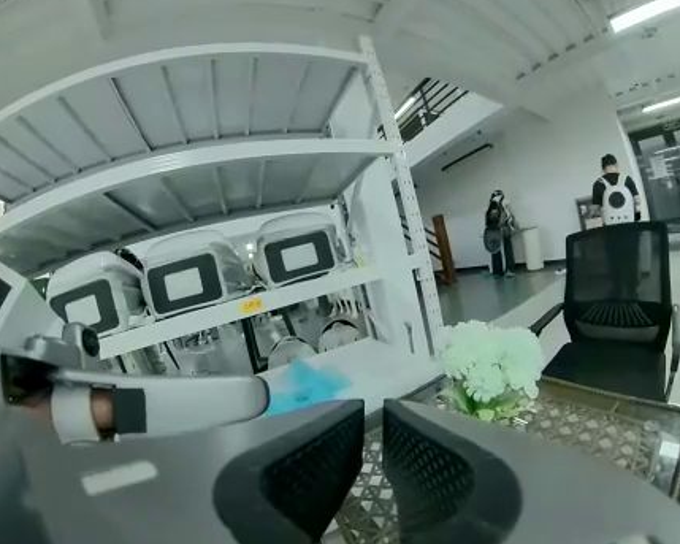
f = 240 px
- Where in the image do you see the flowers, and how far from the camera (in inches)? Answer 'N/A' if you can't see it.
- 490,359, 9 in
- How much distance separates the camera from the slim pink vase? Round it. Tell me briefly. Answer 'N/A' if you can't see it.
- N/A
